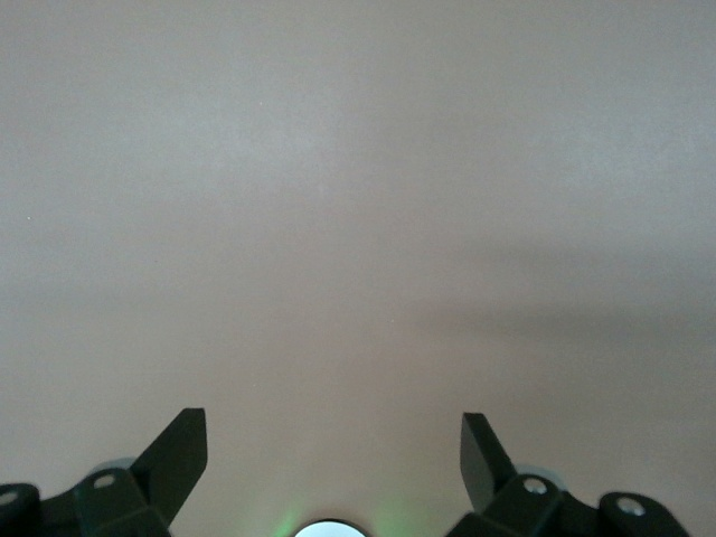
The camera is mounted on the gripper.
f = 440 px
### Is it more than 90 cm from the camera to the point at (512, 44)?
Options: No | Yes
No

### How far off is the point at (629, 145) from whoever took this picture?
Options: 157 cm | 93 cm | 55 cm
55 cm

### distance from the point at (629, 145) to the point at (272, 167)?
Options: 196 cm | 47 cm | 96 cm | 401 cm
47 cm

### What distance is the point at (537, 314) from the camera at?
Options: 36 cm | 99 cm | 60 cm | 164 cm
60 cm

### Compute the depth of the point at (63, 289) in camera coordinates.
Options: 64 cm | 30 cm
64 cm

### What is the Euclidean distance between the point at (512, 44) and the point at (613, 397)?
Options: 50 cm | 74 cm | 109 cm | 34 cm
50 cm

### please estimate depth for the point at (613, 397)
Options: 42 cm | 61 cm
61 cm

